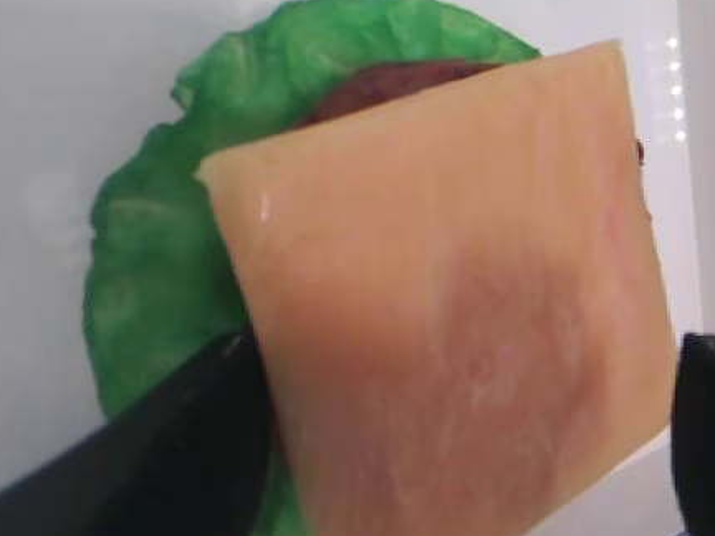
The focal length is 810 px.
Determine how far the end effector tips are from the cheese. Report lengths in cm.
Roughly 1.7 cm.
